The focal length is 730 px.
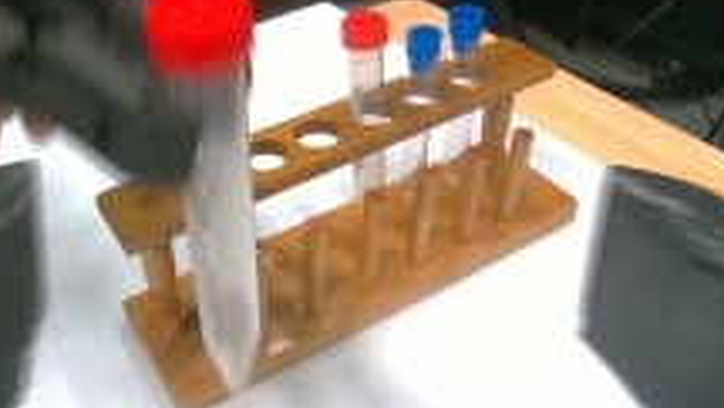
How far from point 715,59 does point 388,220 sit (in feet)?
4.70

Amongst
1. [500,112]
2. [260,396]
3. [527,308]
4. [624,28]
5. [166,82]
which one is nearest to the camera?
[166,82]

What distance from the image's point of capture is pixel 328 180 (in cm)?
44.8

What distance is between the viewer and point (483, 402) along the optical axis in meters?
0.34

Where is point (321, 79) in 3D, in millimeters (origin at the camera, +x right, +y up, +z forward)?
(-31, 91, 535)

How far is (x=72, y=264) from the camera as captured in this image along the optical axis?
1.259 ft

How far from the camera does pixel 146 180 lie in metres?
0.15

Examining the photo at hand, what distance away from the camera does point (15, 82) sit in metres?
0.14

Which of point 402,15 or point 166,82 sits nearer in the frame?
point 166,82

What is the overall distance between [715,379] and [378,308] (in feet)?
0.92

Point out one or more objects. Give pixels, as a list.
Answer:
- wooden rack [338,234]

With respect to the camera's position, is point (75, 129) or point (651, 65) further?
point (651, 65)

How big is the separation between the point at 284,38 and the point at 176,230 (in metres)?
0.32

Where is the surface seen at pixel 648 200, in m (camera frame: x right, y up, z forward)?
(0.030, 0.001, 0.084)

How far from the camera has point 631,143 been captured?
0.52 metres

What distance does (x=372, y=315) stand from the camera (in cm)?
35.7

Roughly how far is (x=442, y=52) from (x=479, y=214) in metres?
0.09

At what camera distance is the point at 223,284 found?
0.577 feet
